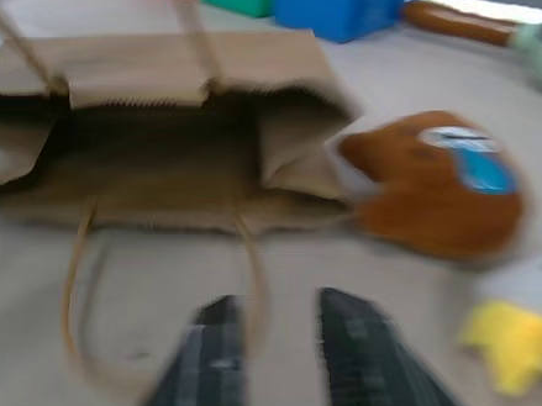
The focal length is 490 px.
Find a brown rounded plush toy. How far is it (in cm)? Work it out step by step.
Position in the image: (451, 199)
Opposite edges: (360, 212), (513, 167)
Span in pixels = sqrt((513 - 360)^2 + (212 - 167)^2) = 159 px
Real span ≈ 7.6 cm
Depth = focal length * real span / span in pixels = 490 * 7.6 / 159 = 23.4 cm
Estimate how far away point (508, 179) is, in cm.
22.7
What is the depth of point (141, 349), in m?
0.19
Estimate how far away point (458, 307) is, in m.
0.22
